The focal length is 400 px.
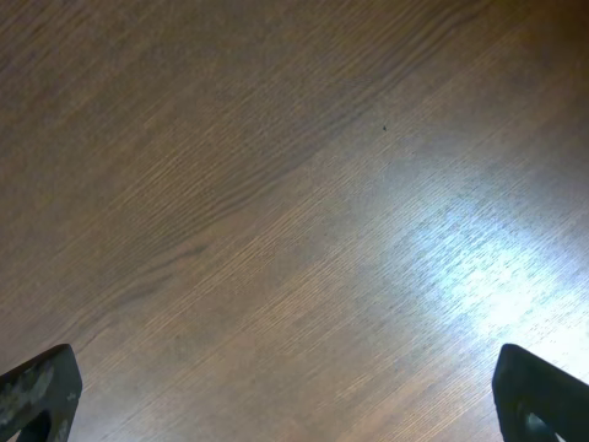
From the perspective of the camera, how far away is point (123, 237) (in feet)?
0.995

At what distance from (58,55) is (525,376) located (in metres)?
0.316

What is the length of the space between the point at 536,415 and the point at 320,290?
0.255 metres

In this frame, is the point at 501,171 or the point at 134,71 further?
the point at 501,171

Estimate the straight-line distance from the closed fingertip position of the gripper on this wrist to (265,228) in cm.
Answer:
22.3

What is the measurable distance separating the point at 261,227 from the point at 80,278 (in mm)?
147

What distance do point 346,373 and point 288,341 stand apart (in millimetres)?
63

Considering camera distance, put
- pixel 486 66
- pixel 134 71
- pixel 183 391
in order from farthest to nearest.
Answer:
pixel 183 391, pixel 486 66, pixel 134 71

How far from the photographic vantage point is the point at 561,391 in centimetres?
7.3

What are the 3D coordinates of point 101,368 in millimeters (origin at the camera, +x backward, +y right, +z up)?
(-328, -161, -123)

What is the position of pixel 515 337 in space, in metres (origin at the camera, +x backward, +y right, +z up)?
(-0.367, 0.204, -0.107)

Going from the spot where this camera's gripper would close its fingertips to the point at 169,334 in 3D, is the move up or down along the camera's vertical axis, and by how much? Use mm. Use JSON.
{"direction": "down", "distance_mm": 59}

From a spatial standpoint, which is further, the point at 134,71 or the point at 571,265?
the point at 571,265

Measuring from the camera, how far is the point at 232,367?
1.119ft

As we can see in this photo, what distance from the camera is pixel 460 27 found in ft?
0.967

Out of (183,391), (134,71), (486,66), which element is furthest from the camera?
(183,391)

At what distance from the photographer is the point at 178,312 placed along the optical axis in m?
0.323

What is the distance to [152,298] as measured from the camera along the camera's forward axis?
0.318 m

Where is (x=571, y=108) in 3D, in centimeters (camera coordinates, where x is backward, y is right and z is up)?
(-32.0, 22.3, 9.0)

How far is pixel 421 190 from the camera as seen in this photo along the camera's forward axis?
0.322 metres

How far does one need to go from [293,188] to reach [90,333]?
202mm

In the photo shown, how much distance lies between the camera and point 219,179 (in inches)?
11.85

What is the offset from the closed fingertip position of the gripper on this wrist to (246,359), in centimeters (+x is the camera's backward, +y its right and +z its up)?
(-24.6, -4.0, -8.4)

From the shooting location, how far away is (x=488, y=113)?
31.3 centimetres

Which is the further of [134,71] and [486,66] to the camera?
[486,66]

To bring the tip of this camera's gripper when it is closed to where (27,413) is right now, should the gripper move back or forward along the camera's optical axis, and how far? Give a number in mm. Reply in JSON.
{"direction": "back", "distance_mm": 20}

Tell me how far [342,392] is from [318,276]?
0.116 meters
